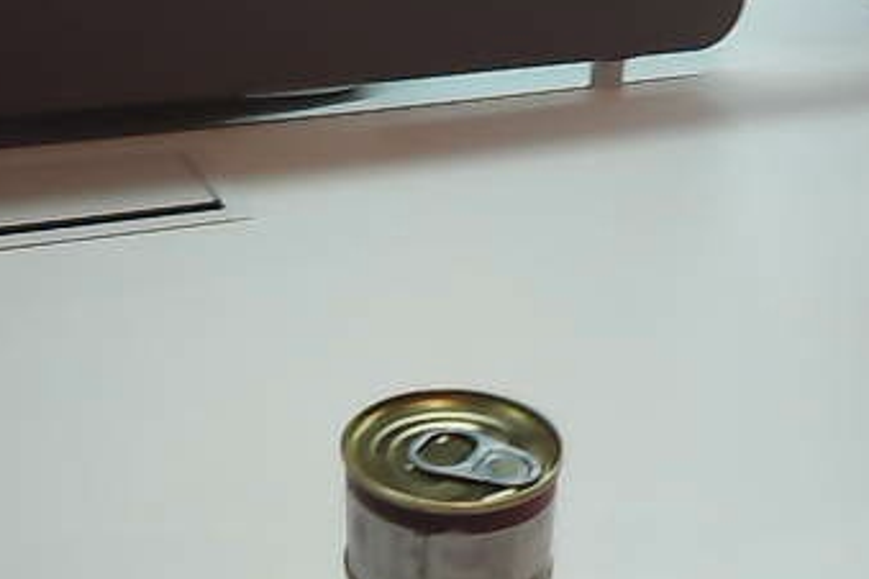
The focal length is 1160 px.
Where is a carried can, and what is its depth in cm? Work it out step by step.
Pixel: (452, 467)
Edge pixels: (347, 559), (549, 559)
Span in pixels = 549 − 347 = 202 px
Actual span ≈ 5.0 cm
Depth = focal length × actual span / span in pixels = 1160 × 5.0 / 202 = 28.7 cm
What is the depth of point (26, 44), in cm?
64.9
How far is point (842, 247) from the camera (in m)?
0.574
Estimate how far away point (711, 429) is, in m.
0.427
